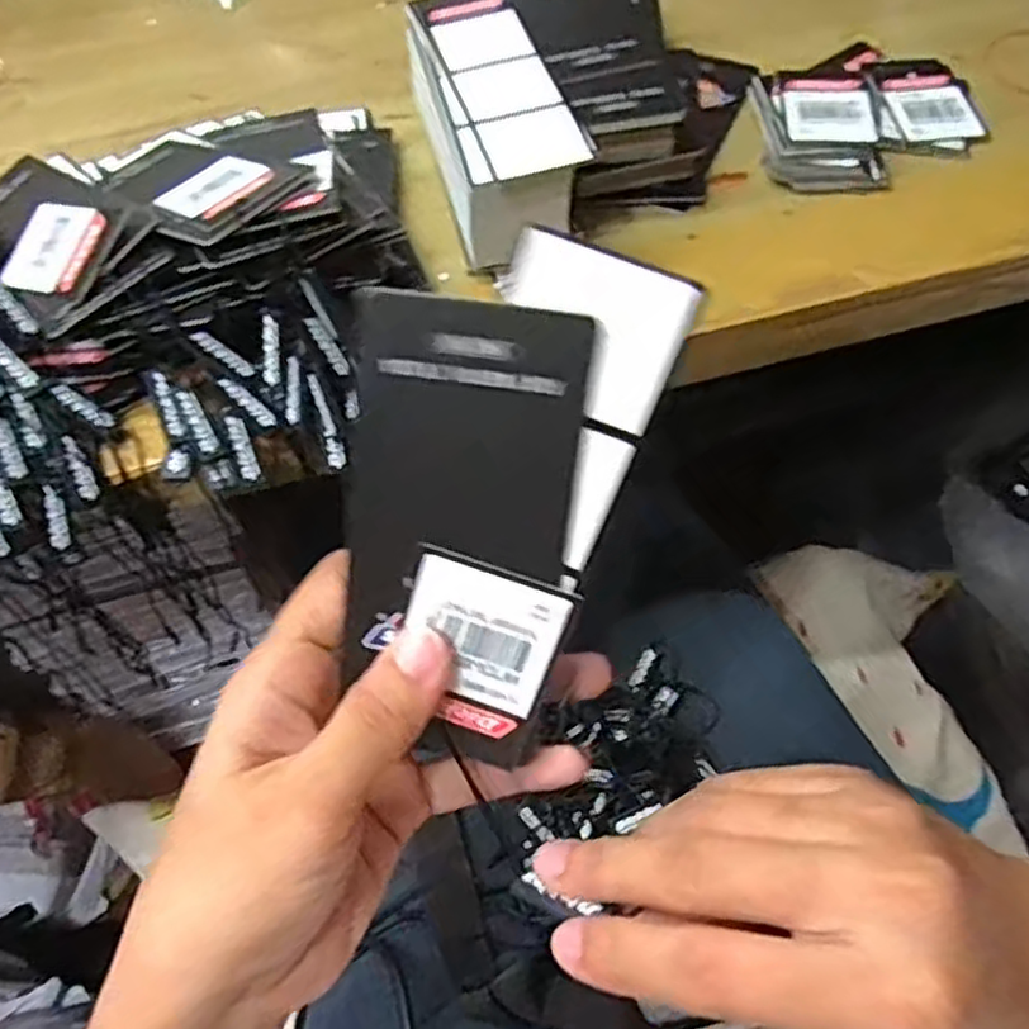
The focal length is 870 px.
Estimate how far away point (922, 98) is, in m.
0.378
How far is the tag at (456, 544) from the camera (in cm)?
19.6
